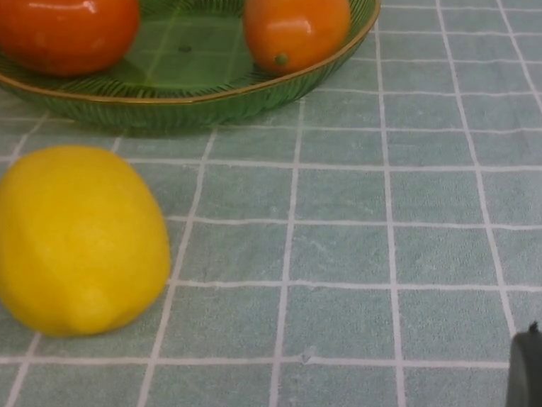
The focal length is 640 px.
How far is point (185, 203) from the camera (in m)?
0.321
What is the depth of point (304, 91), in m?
0.376
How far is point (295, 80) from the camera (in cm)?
34.9
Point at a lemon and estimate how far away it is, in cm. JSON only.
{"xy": [74, 235], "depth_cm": 23.1}
